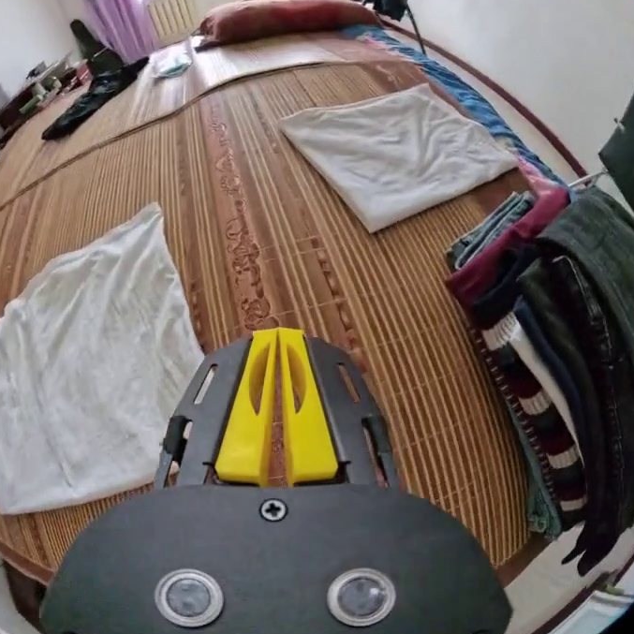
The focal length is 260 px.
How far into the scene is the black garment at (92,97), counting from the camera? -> approximately 51.8 centimeters
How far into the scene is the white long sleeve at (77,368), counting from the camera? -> approximately 29.1 centimeters
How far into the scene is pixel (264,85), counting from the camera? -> approximately 46.1 centimeters
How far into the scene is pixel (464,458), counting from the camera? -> approximately 27.1 centimeters
